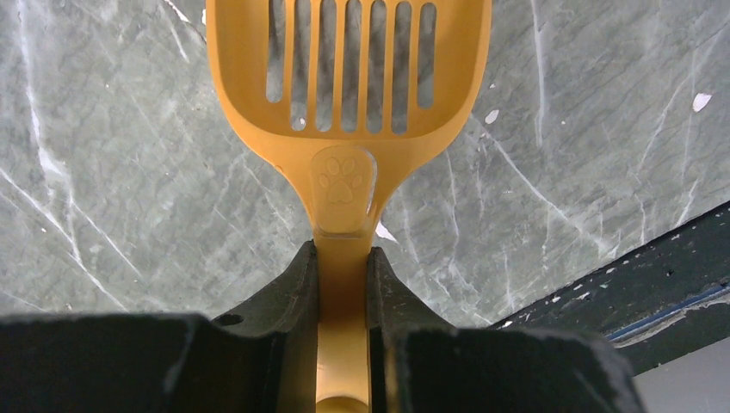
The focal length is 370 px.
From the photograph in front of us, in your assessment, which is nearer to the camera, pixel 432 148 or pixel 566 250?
pixel 432 148

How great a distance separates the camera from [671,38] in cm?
17.2

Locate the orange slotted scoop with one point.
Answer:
(344,86)

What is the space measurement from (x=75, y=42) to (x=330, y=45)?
117mm

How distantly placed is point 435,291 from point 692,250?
0.165 metres

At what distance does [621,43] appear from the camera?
17.3cm

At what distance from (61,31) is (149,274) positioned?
0.465 feet

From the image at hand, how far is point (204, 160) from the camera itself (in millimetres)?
199

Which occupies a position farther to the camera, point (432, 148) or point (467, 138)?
point (467, 138)

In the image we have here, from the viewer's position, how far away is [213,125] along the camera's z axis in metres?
0.189

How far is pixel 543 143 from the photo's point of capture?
19.7 cm

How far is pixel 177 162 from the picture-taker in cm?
19.9

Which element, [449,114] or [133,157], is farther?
[133,157]

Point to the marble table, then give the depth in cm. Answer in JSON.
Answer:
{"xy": [129, 173], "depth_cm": 20.1}

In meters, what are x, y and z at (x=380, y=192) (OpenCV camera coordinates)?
(0.006, -0.006, 0.130)

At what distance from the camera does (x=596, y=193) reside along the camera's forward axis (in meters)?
0.213

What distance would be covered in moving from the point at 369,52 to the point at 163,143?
116 millimetres

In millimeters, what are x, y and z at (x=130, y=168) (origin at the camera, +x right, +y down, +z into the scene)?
(-127, -22, 200)

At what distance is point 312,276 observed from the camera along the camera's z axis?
4.25 inches
